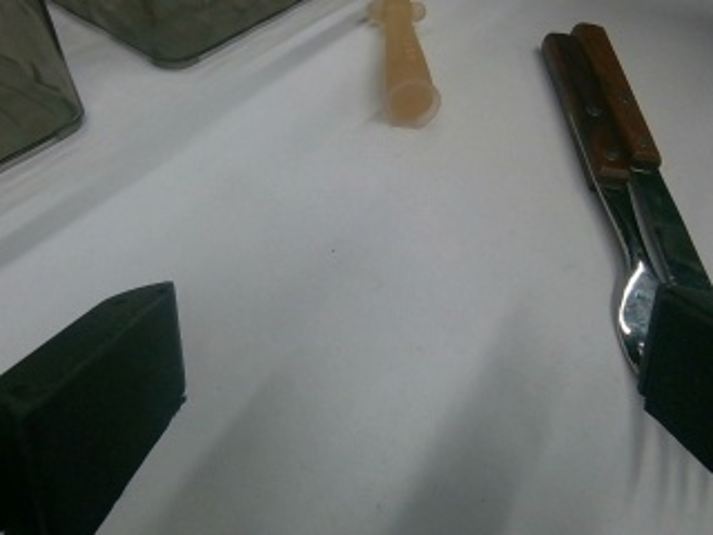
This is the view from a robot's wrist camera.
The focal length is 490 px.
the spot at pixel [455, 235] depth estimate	0.160 metres.
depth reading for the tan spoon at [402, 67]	0.185 metres.
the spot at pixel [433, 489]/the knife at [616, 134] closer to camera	The spot at pixel [433, 489].
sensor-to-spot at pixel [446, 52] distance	0.226 metres.
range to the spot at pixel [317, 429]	0.118 metres.
